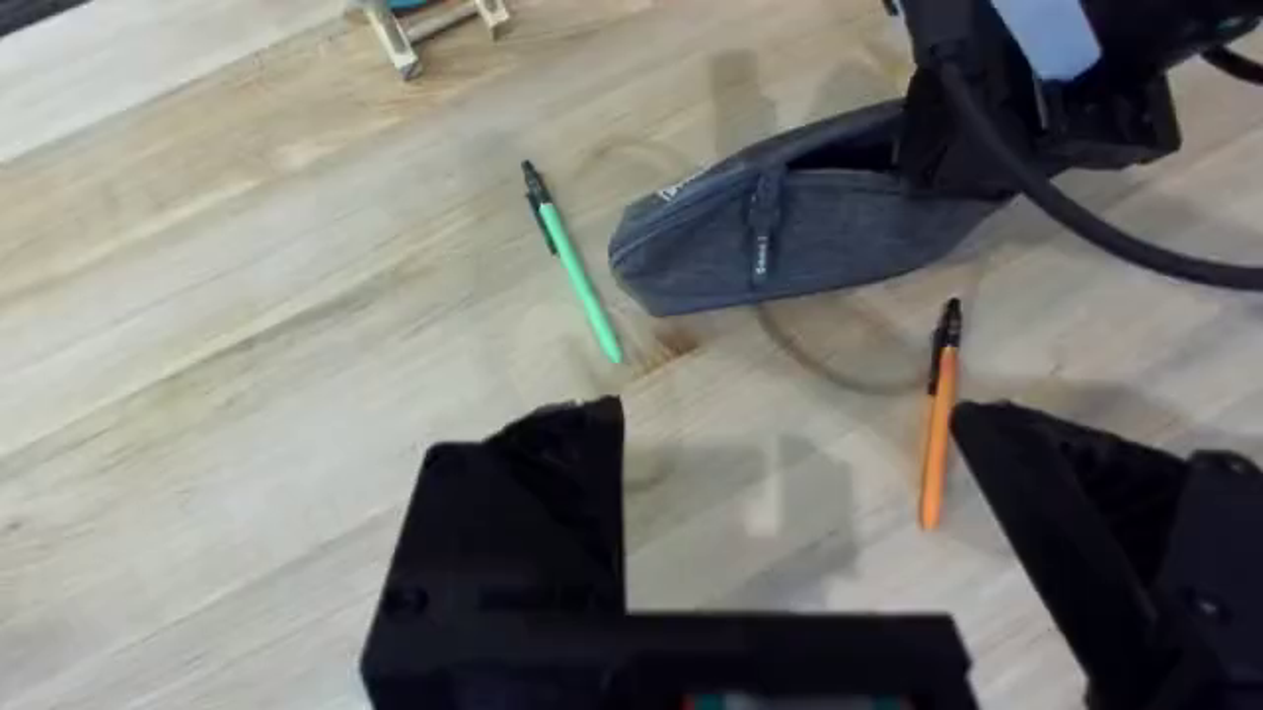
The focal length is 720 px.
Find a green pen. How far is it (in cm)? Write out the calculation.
Position in the image: (575, 275)
Endpoints: (522, 162), (616, 362)
Apparent span = √((616 - 522)² + (362 - 162)²) = 221 px
Physical span ≈ 14.5 cm
Distance = focal length · physical span / apparent span = 720 · 14.5 / 221 = 47.2 cm
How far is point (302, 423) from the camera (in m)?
0.44
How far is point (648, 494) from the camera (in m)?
0.44
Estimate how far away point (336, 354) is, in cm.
45.0
